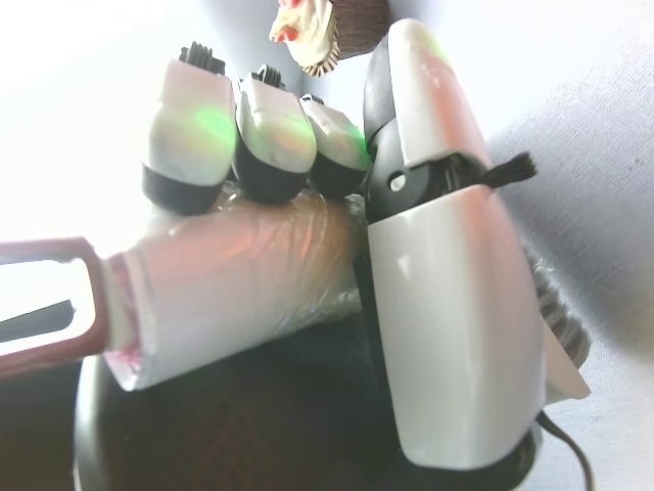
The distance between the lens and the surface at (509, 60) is 0.176 m.
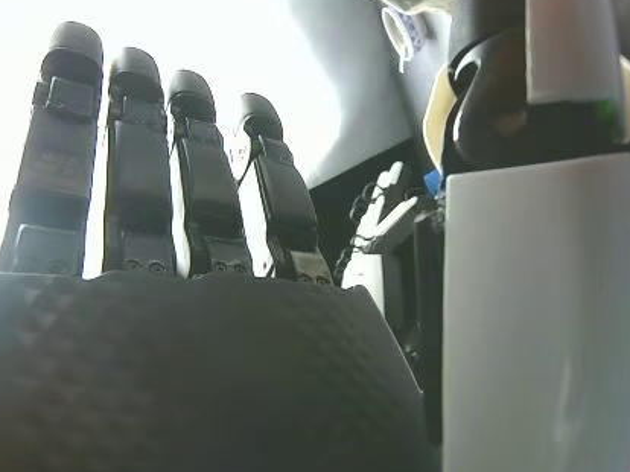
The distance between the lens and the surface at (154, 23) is 0.402 m.
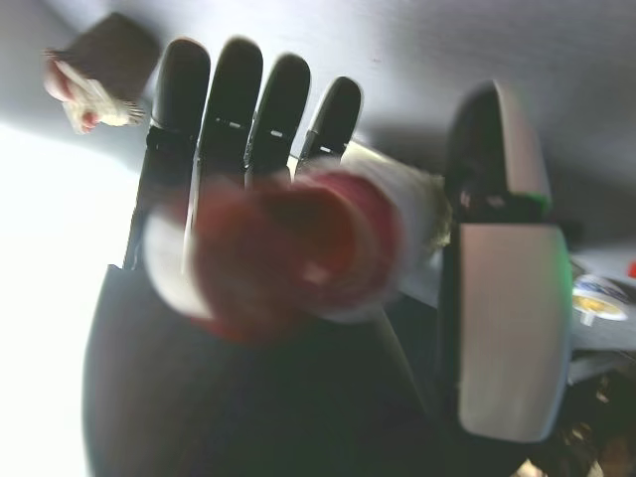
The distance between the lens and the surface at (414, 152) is 0.220 m.
